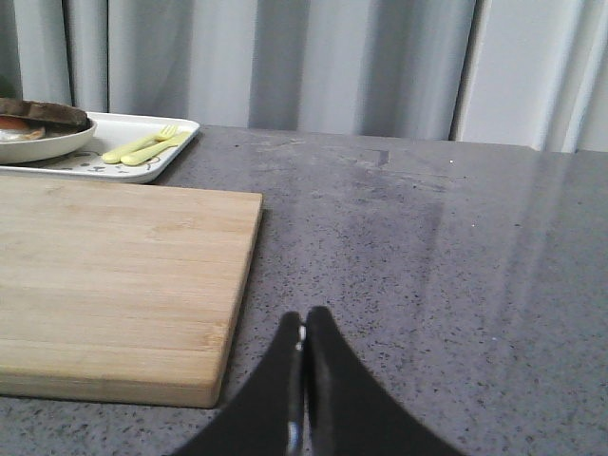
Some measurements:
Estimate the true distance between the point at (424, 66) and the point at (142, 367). 658 mm
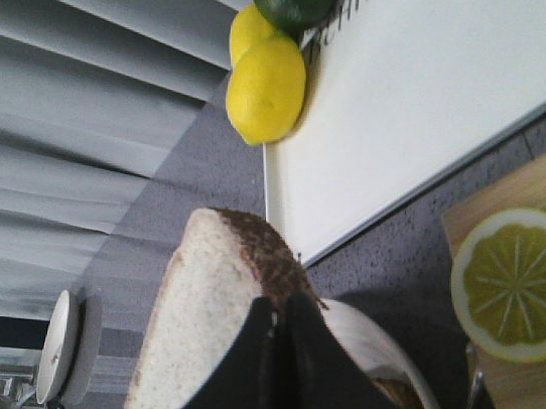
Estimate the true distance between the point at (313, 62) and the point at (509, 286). 273 mm
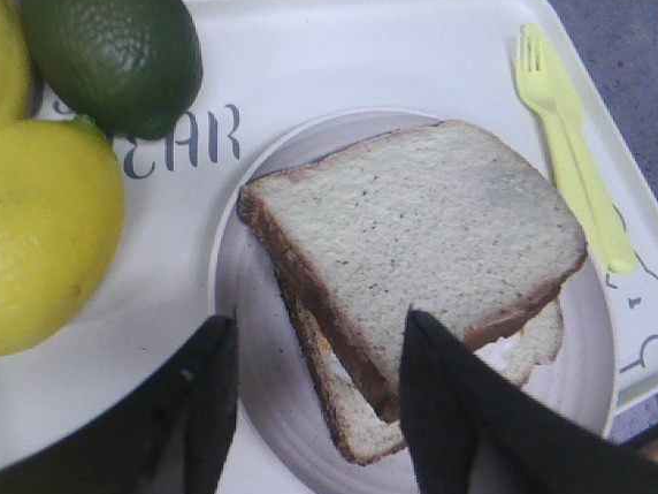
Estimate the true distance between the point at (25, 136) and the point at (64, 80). 34 mm
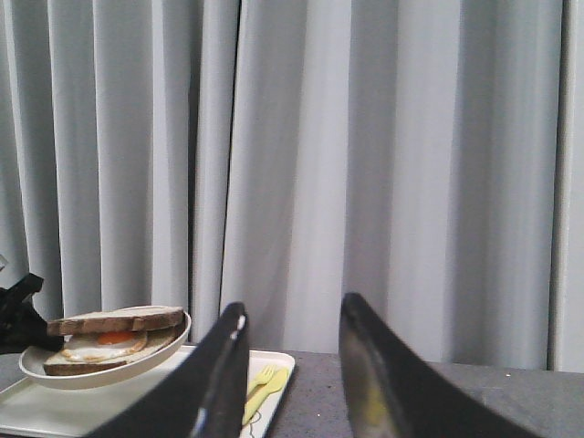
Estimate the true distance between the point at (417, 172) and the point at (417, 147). 42 mm
